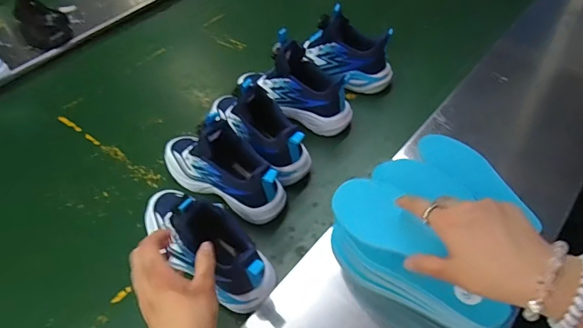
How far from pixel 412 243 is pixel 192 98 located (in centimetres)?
80.9

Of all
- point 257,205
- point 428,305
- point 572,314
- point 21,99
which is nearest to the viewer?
point 572,314

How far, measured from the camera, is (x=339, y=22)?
2.343ft

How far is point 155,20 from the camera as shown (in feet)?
3.312

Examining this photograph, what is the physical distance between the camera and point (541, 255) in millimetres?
310

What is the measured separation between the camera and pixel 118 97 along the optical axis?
0.980 meters

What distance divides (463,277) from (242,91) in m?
0.386

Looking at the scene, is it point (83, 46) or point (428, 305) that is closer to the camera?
point (428, 305)

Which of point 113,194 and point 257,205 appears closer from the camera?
point 257,205

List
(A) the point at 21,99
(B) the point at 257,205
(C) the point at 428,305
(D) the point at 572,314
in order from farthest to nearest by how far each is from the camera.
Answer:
(A) the point at 21,99
(B) the point at 257,205
(C) the point at 428,305
(D) the point at 572,314

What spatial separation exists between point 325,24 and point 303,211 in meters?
0.340

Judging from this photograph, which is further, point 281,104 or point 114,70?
point 114,70

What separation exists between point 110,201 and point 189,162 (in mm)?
156

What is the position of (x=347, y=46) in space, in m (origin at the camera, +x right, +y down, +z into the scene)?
(0.099, -0.208, 0.725)

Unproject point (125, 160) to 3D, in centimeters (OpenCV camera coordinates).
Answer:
(-29.0, -0.6, 71.2)

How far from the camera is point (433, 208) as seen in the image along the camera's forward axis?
1.242 ft

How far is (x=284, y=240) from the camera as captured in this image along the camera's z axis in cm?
57.9

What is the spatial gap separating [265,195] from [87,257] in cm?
28.0

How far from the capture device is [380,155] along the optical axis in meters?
0.672

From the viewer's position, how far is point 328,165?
2.225 feet

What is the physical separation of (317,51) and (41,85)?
65.0cm

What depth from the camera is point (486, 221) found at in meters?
0.343

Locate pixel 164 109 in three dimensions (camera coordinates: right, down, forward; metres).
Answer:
(-0.325, -0.140, 1.045)
